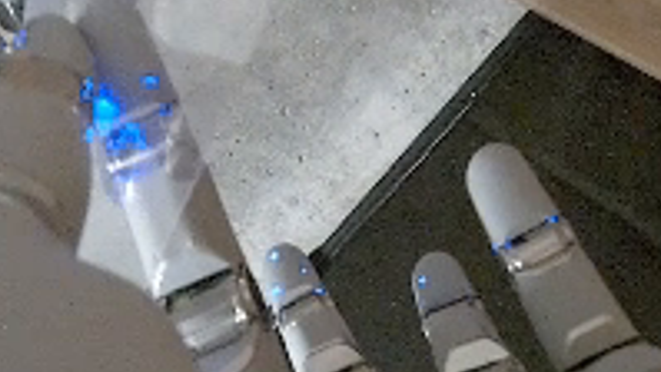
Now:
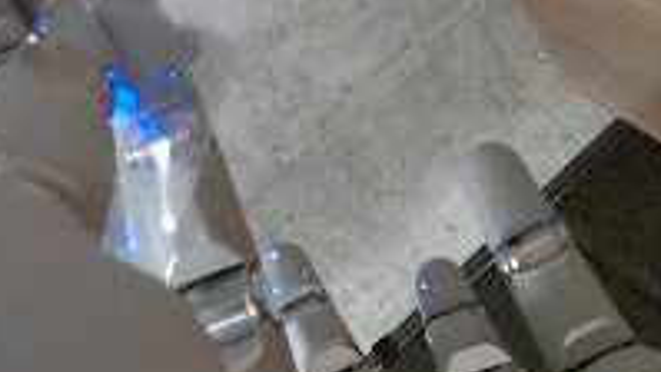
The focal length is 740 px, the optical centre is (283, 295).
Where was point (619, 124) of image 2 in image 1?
[530, 15]
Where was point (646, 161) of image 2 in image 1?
[556, 50]
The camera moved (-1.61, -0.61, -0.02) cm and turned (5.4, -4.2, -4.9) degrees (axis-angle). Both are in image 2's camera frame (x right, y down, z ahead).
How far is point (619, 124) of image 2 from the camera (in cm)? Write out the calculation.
Same point in image 1: (530, 15)
Lens distortion: small, but non-square pixels can throw off triangulation
Estimated depth ≈ 76.5 cm
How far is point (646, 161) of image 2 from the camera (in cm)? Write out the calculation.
Same point in image 1: (556, 50)
Lens distortion: small, but non-square pixels can throw off triangulation
Estimated depth ≈ 70.3 cm
